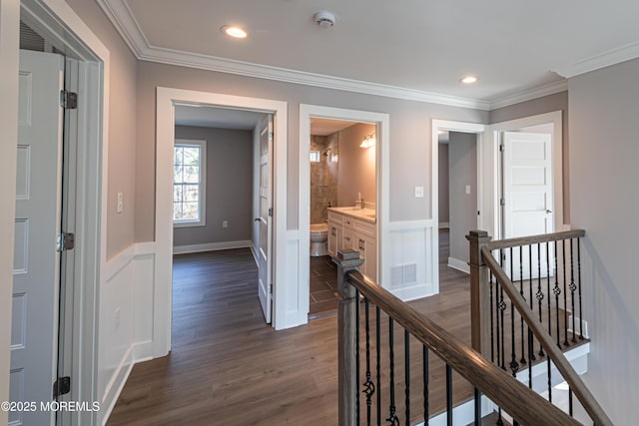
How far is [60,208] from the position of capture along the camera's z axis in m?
1.40

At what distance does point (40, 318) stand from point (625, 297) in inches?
156

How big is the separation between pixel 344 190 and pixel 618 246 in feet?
12.7

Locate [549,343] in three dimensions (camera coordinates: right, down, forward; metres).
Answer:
(1.45, 0.82, 1.73)

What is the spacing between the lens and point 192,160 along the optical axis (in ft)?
18.2

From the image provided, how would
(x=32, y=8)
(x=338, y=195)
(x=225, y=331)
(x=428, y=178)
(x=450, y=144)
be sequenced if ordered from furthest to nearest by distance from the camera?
(x=338, y=195) → (x=450, y=144) → (x=428, y=178) → (x=225, y=331) → (x=32, y=8)

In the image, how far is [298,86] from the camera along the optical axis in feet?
8.70

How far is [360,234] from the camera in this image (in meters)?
3.69

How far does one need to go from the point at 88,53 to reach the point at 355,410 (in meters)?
2.19

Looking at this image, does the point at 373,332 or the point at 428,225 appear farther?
the point at 428,225

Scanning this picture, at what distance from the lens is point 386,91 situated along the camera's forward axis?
3023mm

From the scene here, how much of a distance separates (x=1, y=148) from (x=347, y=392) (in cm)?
150

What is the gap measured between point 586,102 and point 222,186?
556cm

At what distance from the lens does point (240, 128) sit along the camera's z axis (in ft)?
18.6

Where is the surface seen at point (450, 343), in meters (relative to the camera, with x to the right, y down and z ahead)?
(0.37, 0.37, 0.78)

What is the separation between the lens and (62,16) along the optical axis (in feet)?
3.69

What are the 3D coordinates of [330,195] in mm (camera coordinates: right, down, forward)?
(250, -391, 5977)

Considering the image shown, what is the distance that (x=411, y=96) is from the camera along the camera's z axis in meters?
3.16

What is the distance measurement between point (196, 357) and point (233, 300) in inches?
41.4

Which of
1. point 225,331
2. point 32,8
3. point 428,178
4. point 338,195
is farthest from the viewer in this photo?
point 338,195

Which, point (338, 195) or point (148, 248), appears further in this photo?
point (338, 195)

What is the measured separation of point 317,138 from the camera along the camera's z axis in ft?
20.1

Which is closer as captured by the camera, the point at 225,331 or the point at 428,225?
the point at 225,331
